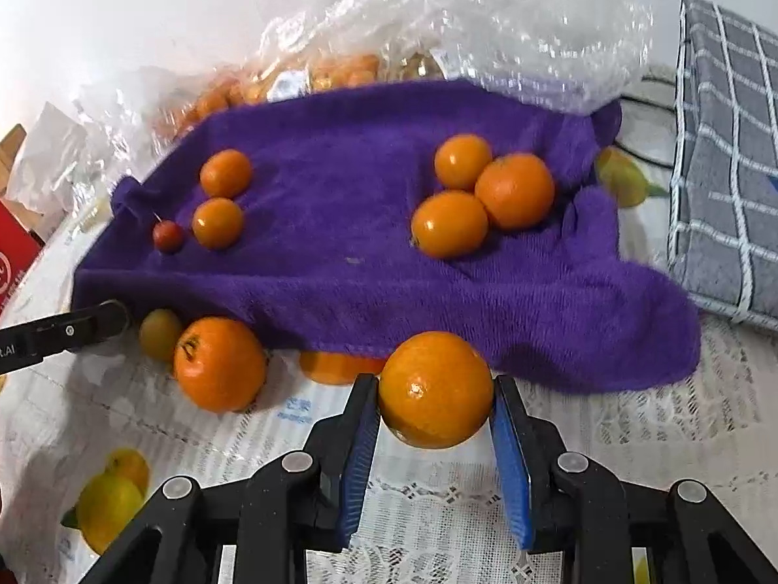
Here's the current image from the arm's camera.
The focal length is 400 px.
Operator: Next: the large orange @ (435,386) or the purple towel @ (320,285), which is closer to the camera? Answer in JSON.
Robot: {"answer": "large orange"}
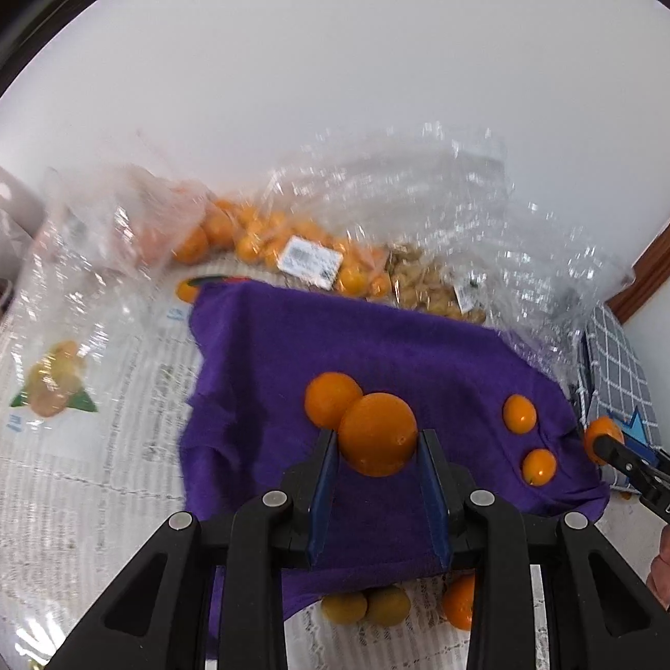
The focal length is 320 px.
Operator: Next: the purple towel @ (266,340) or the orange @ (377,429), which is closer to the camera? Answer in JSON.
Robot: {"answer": "orange"}
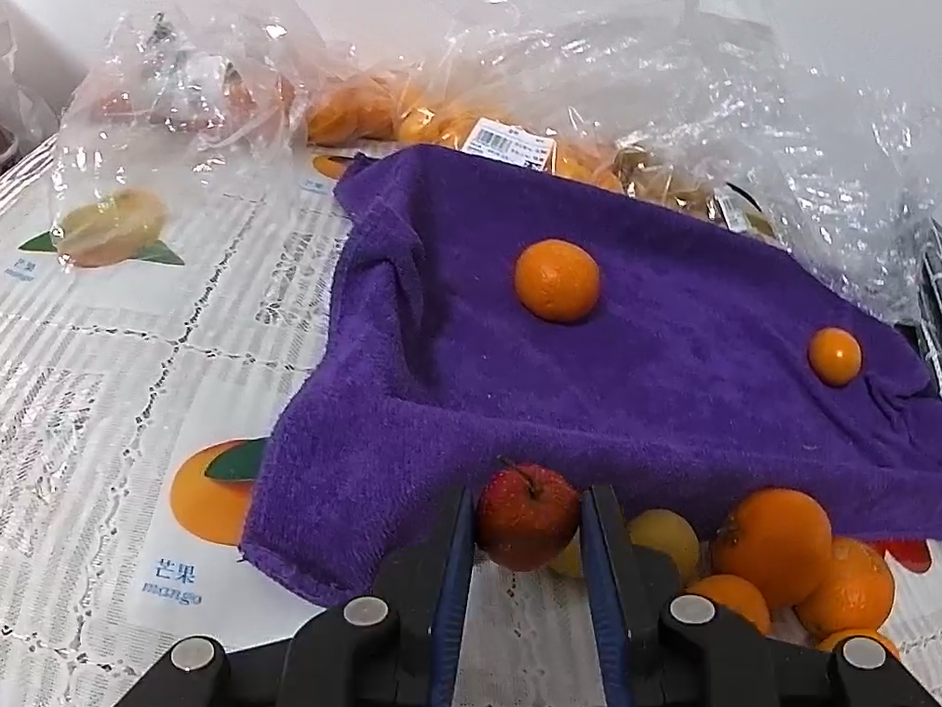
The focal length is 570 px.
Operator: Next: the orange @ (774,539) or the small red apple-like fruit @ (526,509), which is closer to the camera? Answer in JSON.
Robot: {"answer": "small red apple-like fruit"}
